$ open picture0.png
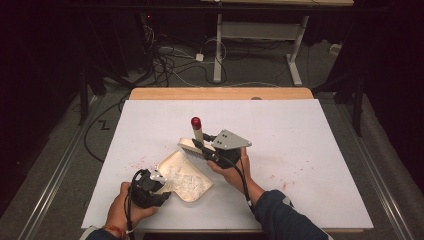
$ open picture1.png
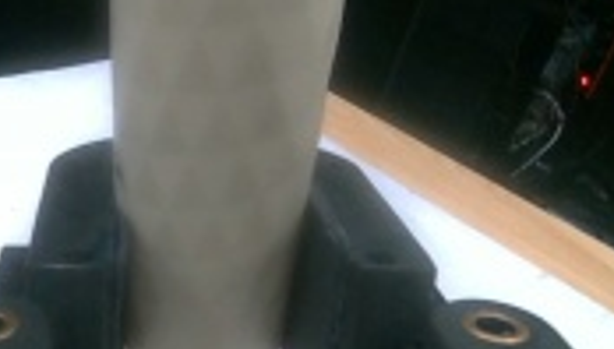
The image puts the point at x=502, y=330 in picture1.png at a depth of 3.1 inches.
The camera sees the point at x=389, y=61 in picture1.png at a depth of 55.5 inches.
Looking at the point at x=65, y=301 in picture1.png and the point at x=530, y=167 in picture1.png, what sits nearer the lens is the point at x=65, y=301 in picture1.png.
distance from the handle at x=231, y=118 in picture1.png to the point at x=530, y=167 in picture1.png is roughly 74.7 inches
